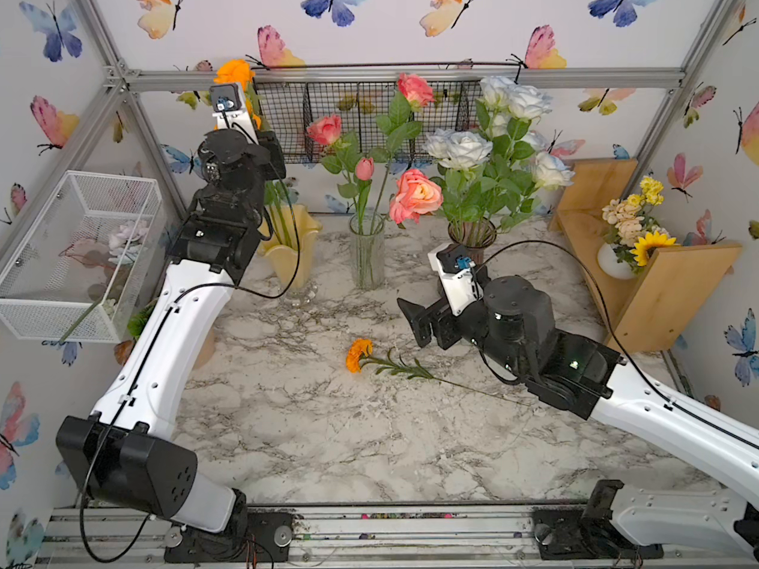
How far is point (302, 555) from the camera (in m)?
0.734
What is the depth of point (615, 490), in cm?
66.3
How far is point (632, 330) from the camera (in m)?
0.915
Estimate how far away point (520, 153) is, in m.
0.803
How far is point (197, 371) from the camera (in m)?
0.947
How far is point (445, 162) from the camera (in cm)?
78.1
